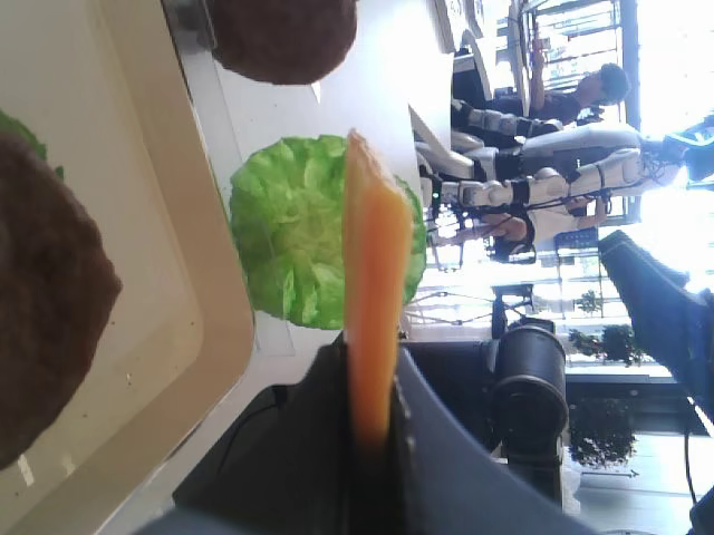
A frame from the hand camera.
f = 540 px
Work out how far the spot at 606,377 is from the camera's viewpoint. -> That's 1.445 metres.
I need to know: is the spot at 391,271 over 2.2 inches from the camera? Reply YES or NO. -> YES
